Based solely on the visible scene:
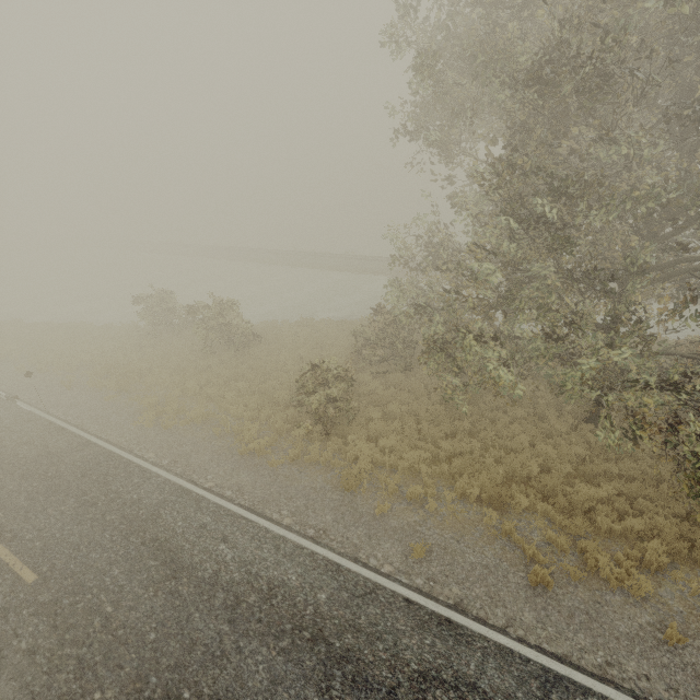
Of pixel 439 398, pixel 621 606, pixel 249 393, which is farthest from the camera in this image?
pixel 249 393

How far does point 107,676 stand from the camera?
6438mm

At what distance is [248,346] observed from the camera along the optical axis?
1875cm

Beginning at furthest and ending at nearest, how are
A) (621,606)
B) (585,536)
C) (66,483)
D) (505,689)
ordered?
1. (66,483)
2. (585,536)
3. (621,606)
4. (505,689)

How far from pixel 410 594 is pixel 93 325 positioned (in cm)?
2625

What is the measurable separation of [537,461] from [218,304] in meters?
16.2

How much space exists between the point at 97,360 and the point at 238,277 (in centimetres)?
2127

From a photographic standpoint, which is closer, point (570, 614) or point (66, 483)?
point (570, 614)

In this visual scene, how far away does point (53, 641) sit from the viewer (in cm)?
698

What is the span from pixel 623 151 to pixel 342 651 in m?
12.2

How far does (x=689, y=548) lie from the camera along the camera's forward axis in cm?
868

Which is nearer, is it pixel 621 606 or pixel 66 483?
pixel 621 606

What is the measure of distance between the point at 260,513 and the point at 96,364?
14734 mm

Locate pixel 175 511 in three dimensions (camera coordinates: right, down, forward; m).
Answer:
(-4.88, 4.51, 9.78)

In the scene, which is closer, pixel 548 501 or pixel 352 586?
pixel 352 586

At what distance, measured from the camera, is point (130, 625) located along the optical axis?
7191 millimetres

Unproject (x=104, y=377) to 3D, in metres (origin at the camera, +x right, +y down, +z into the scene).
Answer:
(-12.27, 1.39, 17.48)

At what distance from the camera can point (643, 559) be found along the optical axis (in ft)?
27.4

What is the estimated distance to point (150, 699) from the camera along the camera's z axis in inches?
241

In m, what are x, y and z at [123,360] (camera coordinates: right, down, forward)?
(-12.06, 0.55, 18.59)

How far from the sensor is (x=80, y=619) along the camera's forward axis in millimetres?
7312
